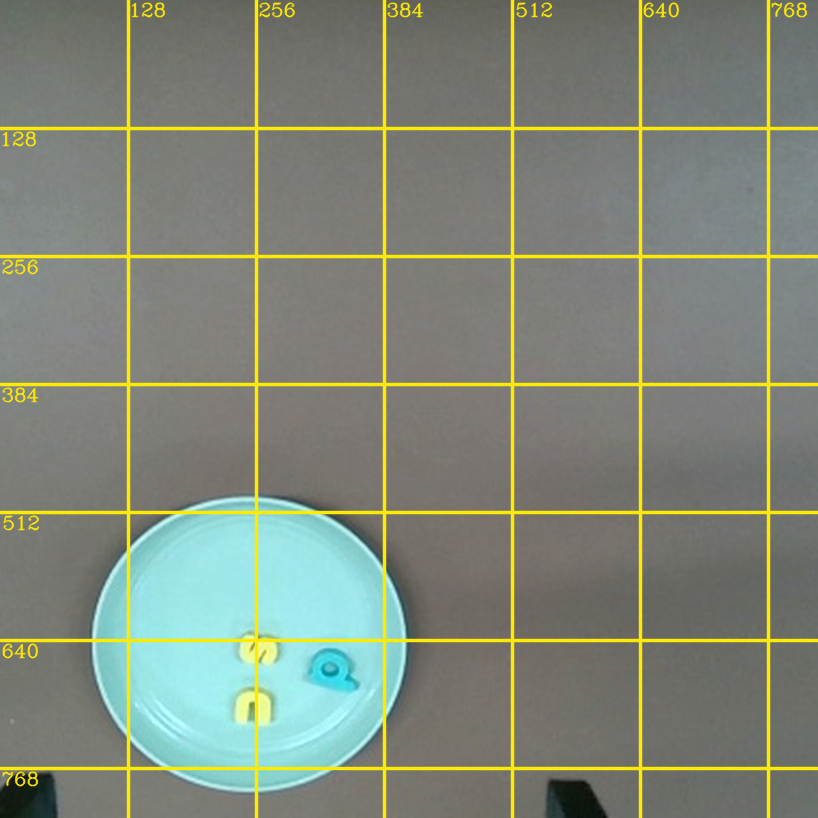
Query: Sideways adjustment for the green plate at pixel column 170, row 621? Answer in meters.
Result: 0.111 meters left.
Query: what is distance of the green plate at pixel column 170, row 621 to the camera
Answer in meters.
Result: Approx. 0.541 meters.
